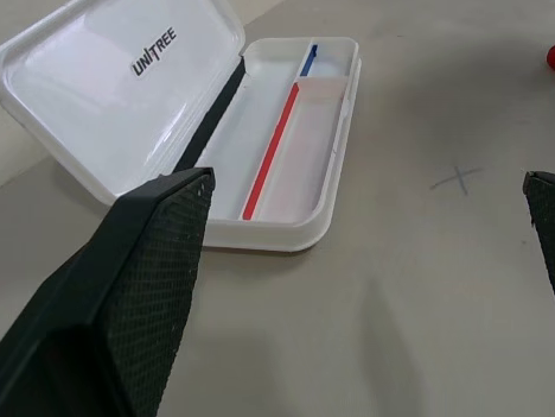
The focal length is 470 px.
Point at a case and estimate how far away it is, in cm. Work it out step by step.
Pixel: (135, 82)
Edge pixels: (46, 16), (337, 184)
Apparent size = √((337 − 46)² + (184 − 16)²) = 336 px
True size ≈ 14.7 cm
Depth = focal length × true size / apparent size = 470 × 14.7 / 336 = 20.6 cm
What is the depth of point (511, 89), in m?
0.31
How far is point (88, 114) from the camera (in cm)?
19.9
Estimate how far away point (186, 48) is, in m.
0.27
